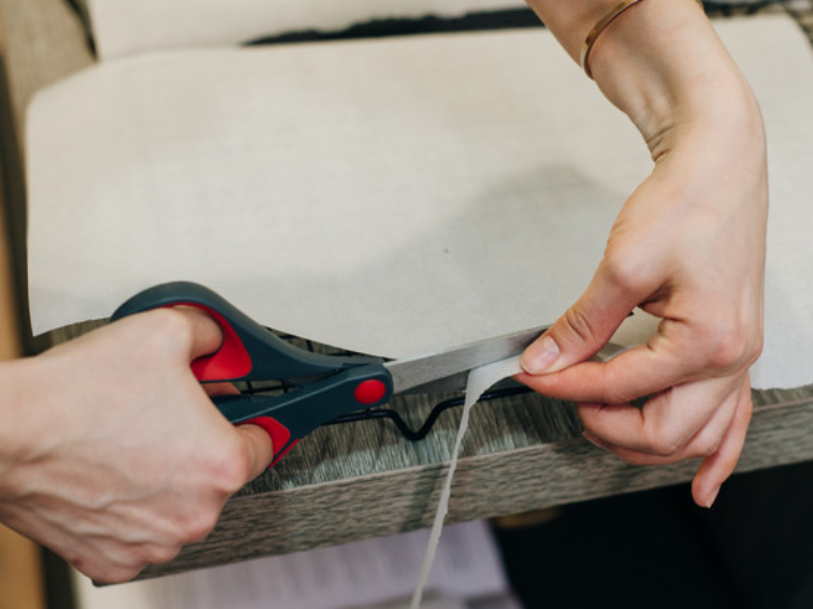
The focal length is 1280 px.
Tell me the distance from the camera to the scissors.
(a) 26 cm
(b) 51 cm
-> b
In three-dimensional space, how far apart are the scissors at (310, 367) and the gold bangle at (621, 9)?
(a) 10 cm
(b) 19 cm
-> b
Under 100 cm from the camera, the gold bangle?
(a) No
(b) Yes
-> b
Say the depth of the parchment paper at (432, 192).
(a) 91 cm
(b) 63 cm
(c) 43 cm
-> b
